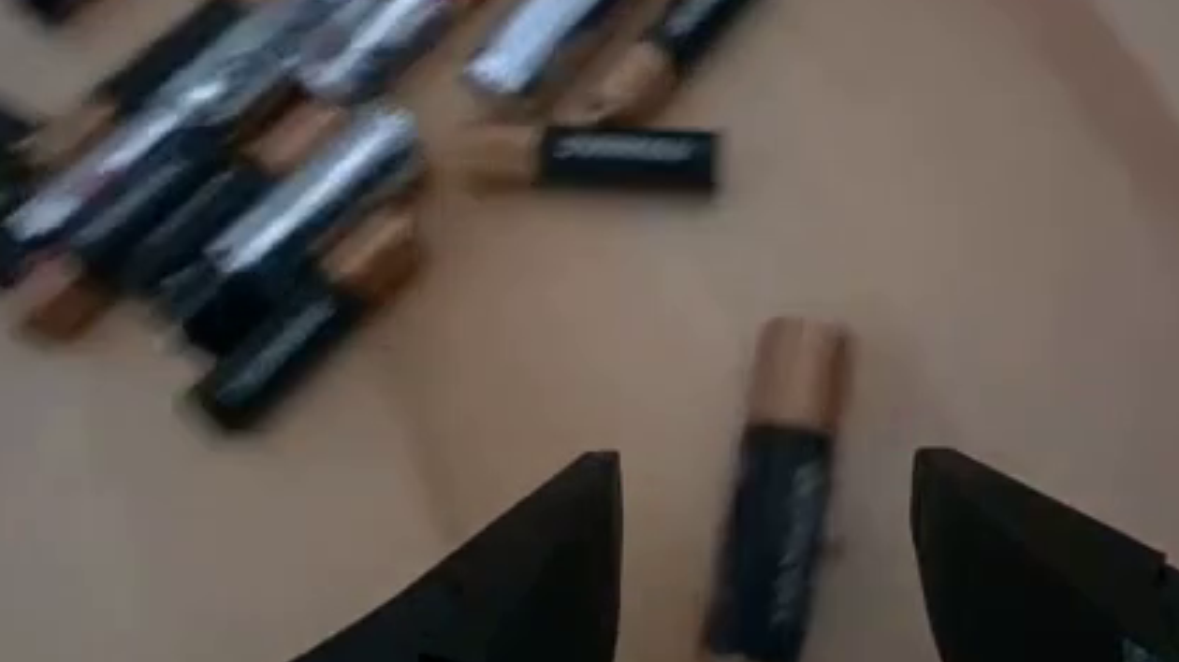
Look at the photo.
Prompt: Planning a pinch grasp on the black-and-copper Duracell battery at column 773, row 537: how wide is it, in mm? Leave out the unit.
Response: 13

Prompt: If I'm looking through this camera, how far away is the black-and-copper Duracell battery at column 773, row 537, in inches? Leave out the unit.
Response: 5.1

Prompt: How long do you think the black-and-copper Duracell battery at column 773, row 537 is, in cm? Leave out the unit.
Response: 5.0

